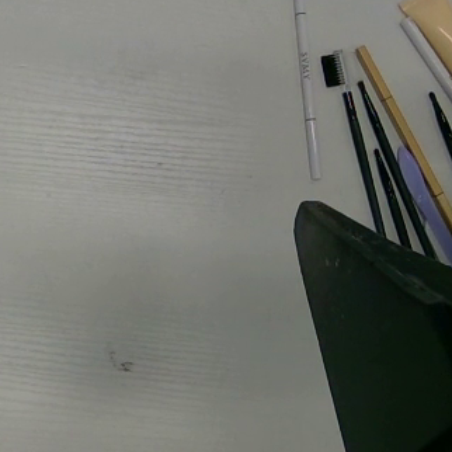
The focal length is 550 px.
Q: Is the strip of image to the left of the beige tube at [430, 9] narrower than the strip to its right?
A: no
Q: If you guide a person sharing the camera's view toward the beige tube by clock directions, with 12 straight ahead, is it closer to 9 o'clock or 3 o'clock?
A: 3 o'clock
